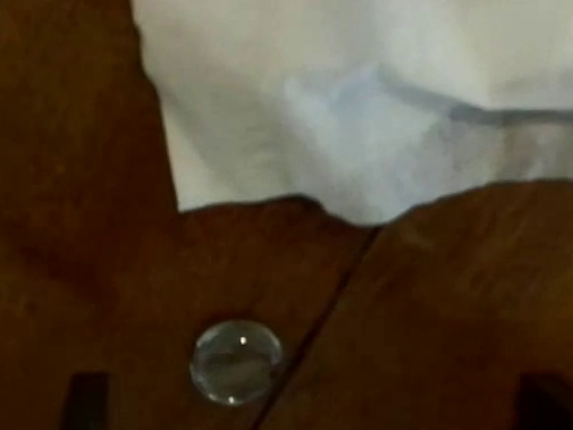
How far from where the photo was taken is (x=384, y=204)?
167mm

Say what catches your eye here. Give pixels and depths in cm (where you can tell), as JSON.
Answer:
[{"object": "wrinkled white sheet", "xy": [452, 31], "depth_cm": 16.1}, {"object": "clear round disc", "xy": [236, 362]}]

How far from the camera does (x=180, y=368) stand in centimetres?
18.7

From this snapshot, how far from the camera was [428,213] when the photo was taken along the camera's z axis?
7.33 inches

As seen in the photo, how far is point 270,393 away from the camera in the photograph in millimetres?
193

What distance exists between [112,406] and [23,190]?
5.5cm

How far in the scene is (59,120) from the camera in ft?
0.544

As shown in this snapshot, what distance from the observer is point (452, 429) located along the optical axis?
0.205 m

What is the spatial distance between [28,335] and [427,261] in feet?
0.294

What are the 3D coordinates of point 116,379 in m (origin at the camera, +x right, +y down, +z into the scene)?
(-0.039, 0.038, 0.185)

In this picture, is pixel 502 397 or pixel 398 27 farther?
pixel 502 397

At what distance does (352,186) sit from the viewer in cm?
16.4

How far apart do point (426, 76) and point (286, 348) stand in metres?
0.068

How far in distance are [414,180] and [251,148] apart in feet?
0.110

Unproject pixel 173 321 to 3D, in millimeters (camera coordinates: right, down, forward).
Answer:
(-25, 24, 183)

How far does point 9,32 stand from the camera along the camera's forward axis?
15.9cm

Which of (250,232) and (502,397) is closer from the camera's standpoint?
(250,232)

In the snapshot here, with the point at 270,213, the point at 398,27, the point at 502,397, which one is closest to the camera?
the point at 398,27
